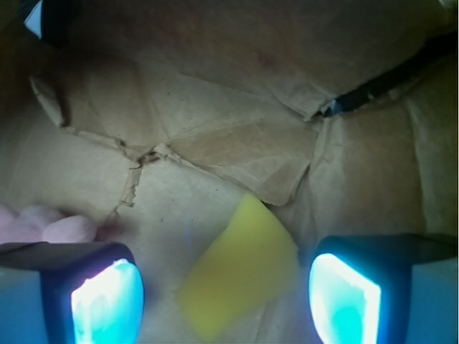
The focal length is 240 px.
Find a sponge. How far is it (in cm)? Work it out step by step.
Pixel: (239, 275)
Opposite edges: (205, 251), (272, 299)
Span in pixels = √((272 − 205)² + (299 − 251)²) = 82 px
True span ≈ 3.3 cm
Distance from the camera = focal length × true span ÷ span in pixels = 240 × 3.3 ÷ 82 = 9.7 cm
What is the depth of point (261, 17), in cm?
9.7
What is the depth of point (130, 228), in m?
0.123
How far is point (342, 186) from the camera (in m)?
0.109
